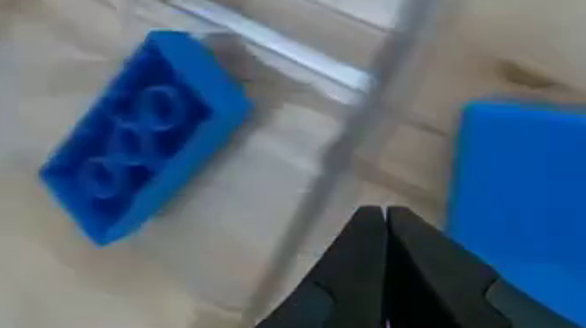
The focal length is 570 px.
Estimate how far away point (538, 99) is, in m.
0.158
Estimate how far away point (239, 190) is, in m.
0.192
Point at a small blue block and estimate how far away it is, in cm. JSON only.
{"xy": [173, 106], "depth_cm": 16.8}
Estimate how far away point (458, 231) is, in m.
0.138
